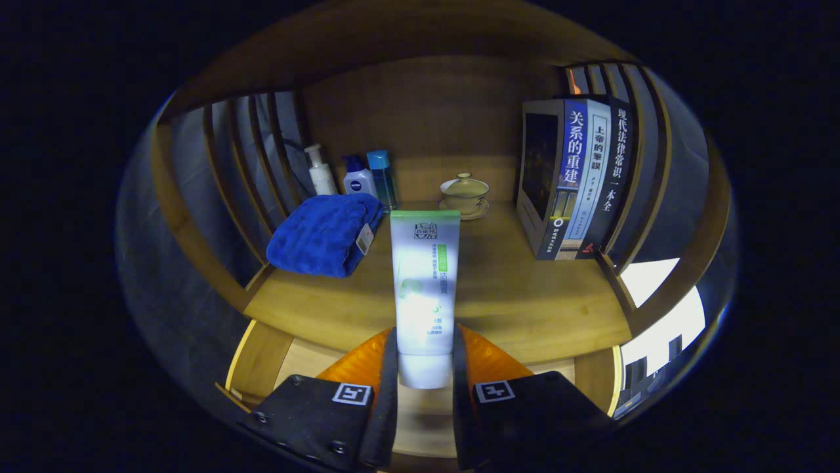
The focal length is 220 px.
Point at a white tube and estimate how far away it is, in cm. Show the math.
Location: (427, 228)
Endpoints: (395, 299), (454, 299)
Span in pixels = 454 - 395 = 59 px
True span ≈ 3.4 cm
Distance = focal length · true span / span in pixels = 220 · 3.4 / 59 = 12.7 cm
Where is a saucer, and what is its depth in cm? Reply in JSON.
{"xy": [482, 211], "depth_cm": 37.9}
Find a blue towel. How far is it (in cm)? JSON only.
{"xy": [313, 248], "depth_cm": 27.8}
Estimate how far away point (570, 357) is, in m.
0.167
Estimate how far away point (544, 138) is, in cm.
22.0
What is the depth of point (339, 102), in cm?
32.0
